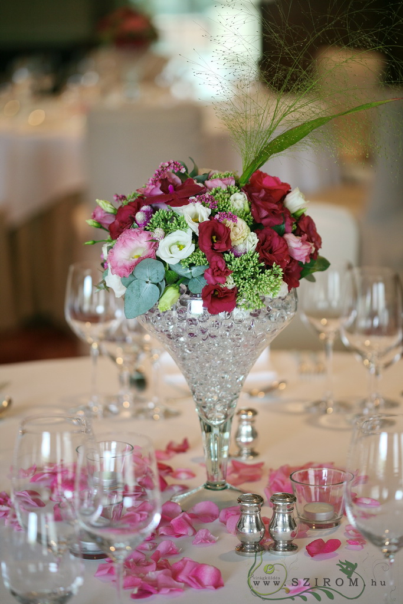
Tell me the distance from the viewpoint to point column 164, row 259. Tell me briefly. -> Its depth is about 46.0 inches.
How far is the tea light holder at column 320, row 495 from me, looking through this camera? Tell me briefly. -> Somewhere near 47.2 inches.
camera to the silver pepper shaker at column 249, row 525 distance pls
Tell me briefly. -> It's 45.2 inches away.
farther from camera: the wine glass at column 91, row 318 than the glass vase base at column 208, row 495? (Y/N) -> Y
